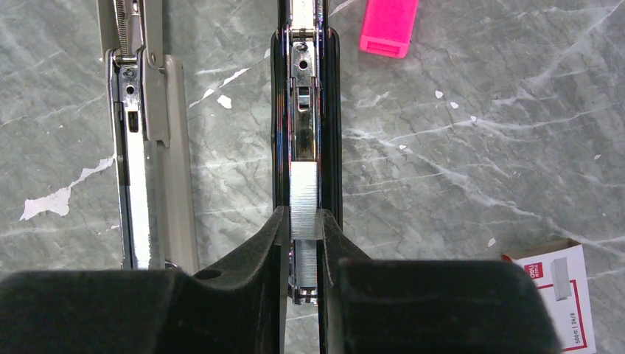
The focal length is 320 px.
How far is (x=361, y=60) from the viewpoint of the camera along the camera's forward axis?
17.8 centimetres

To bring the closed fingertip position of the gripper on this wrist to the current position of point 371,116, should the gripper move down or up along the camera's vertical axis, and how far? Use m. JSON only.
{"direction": "up", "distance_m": 0.052}

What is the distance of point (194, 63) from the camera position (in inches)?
7.16

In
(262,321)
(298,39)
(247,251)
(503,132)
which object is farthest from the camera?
(503,132)

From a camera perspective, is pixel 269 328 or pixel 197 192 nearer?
pixel 269 328

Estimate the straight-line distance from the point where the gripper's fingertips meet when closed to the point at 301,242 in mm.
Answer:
13

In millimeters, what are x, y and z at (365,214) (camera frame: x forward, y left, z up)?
(191, -28, -23)

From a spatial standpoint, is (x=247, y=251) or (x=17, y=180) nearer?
(x=247, y=251)

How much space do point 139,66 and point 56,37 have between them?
73mm

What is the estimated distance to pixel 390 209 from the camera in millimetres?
189

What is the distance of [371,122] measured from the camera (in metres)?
0.18

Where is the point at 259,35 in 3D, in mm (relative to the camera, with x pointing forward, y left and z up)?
(178, 33, 78)

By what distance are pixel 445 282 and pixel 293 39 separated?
14.3 centimetres

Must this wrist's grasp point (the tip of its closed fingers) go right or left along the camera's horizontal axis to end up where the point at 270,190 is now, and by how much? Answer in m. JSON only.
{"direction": "left", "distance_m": 0.023}

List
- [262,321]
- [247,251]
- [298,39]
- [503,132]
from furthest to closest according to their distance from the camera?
[503,132] → [298,39] → [247,251] → [262,321]

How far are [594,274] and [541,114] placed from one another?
0.338 feet

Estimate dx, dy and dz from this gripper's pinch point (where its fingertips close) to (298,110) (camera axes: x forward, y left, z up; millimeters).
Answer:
(3, 4, 49)

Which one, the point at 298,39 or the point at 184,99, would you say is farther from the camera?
the point at 184,99

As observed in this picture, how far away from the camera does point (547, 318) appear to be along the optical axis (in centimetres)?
3.1

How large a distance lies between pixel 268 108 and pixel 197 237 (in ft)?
0.30

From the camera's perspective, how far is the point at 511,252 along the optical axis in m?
0.19

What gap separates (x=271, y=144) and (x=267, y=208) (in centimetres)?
4.2

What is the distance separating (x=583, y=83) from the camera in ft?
0.57

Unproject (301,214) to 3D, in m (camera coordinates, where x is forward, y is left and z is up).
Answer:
(0.148, 0.008, -0.018)

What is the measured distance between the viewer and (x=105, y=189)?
0.639ft

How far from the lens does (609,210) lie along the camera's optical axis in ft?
0.60

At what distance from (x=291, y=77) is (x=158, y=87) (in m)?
0.07
